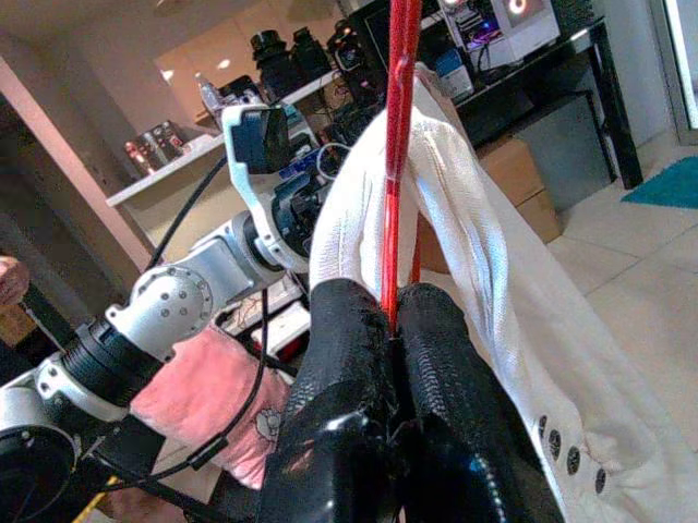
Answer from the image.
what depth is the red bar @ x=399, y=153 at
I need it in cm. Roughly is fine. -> 11 cm
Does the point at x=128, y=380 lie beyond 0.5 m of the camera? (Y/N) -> N
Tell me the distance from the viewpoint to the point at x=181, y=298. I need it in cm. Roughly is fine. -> 32 cm
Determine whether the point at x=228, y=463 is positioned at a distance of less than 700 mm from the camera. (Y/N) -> N
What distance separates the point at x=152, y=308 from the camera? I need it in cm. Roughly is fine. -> 32 cm
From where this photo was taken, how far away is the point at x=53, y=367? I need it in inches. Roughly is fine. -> 12 in
